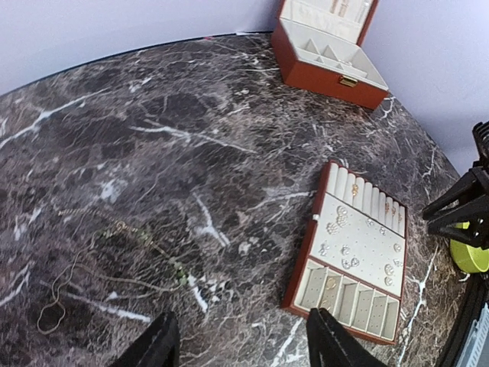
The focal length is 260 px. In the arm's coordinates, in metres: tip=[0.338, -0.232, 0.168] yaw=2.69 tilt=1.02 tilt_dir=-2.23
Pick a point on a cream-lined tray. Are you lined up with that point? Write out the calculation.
Cream-lined tray: at (348, 271)
Spot straight below the gripper: (192, 329)
Error right in the image ≈ 0.167 m
Error up in the image ≈ 0.056 m
Image right, in the arm's axes = (cos(yaw), sin(yaw)) = (cos(2.69), sin(2.69)) = (-0.900, 0.436)
Image up, in the arm's axes = (-sin(yaw), cos(yaw)) = (-0.436, -0.900)
Move = error right · image right + error up · image up = 0.167 · (-0.900, 0.436) + 0.056 · (-0.436, -0.900) = (-0.175, 0.022) m
Target = tip + move = (0.338, -0.232) + (-0.175, 0.022) = (0.163, -0.210) m
Distance to move = √((-0.175)² + 0.022²) = 0.176 m
Lined up (within 0.02 m)? 0.176 ≥ 0.02, so no
